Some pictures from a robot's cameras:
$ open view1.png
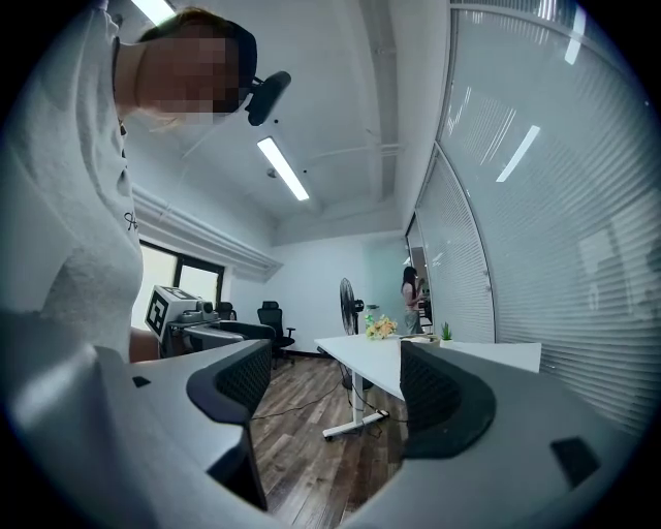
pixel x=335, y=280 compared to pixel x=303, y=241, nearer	pixel x=335, y=280
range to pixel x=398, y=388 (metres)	0.37
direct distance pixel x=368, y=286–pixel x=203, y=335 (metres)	2.89
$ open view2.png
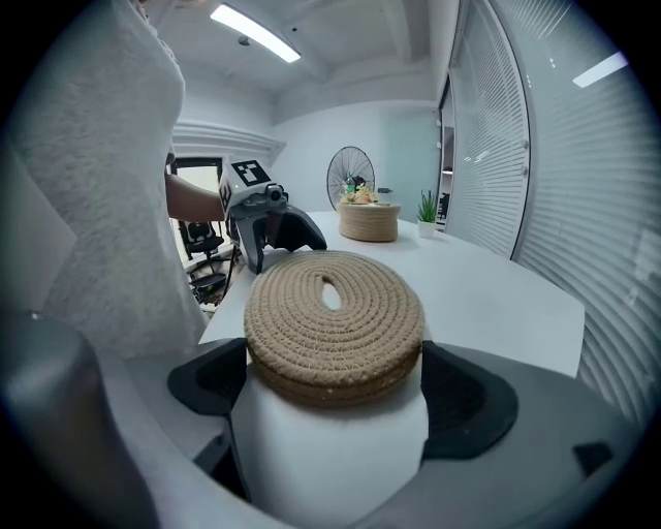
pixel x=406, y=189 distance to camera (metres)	2.11
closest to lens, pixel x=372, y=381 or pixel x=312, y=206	pixel x=372, y=381
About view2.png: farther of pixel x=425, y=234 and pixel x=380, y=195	pixel x=380, y=195
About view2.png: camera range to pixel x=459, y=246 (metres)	0.36
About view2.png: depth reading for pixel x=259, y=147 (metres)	2.54
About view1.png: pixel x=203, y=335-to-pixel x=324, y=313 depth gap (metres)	2.84
